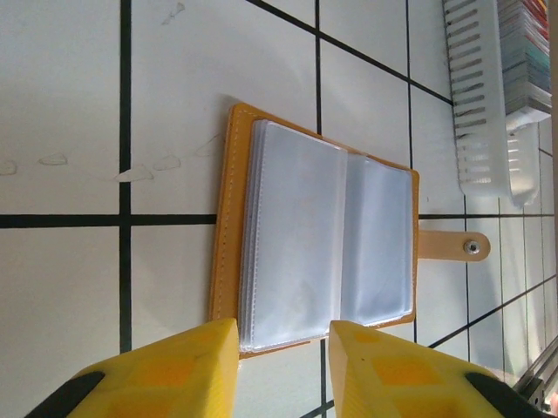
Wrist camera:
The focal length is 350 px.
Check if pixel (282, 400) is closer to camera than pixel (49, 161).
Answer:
No
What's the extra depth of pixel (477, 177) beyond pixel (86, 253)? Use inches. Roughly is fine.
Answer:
Roughly 7 inches
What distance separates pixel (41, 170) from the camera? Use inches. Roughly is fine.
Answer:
Roughly 4 inches
